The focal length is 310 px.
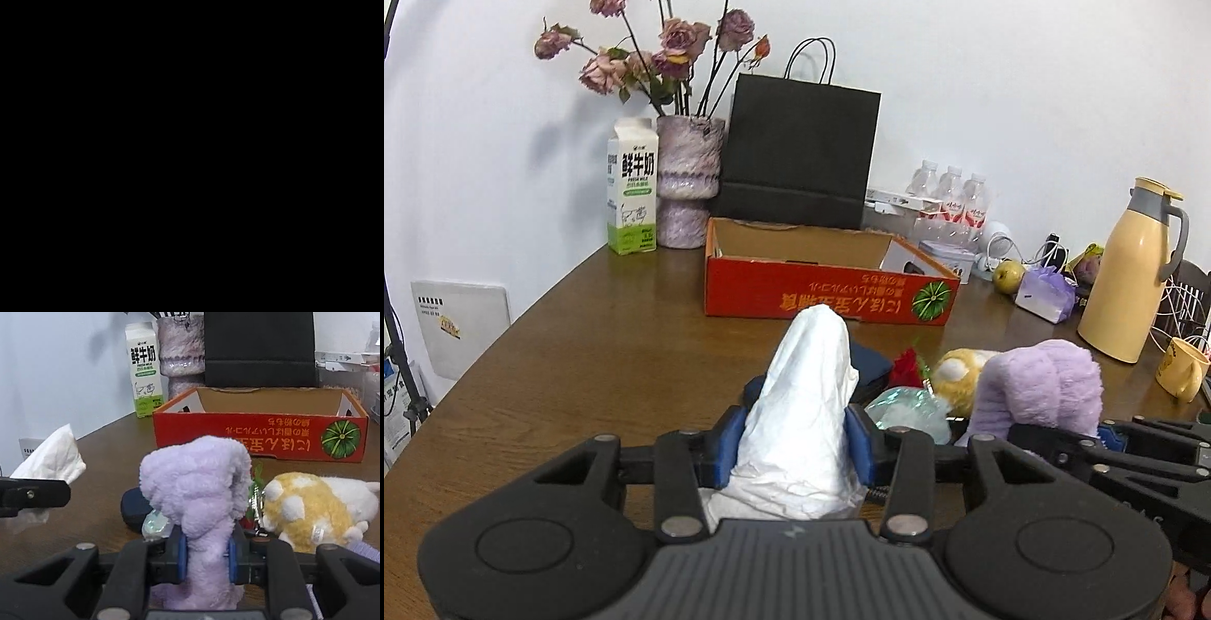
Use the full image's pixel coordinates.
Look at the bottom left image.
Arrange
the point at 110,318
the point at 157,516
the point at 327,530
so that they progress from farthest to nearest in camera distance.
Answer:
the point at 110,318
the point at 157,516
the point at 327,530

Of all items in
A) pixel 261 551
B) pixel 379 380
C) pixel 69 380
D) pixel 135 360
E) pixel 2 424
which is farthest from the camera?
pixel 2 424

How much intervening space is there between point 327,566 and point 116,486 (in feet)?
1.219

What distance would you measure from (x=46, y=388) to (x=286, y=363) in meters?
0.921

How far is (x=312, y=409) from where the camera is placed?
618 millimetres

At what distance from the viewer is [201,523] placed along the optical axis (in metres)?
0.116

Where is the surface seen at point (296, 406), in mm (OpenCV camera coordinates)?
(226, -125, 627)

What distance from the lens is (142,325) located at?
0.717 m

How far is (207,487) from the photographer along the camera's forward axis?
119 mm

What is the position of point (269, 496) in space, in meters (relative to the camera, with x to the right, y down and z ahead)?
(0.071, 0.028, 0.269)

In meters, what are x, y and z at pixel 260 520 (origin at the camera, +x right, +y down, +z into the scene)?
(0.064, 0.050, 0.279)

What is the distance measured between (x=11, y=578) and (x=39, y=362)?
1232 millimetres

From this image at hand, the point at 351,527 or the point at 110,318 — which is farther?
the point at 110,318

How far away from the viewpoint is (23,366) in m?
1.123

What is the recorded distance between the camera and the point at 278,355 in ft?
2.043

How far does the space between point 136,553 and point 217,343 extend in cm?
66.4

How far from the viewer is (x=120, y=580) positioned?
0.072 meters

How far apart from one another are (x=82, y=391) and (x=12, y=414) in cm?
50.3

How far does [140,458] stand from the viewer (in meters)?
0.516

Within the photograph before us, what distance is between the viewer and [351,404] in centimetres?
49.5

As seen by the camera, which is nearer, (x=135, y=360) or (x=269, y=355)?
(x=269, y=355)

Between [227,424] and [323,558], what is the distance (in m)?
0.382
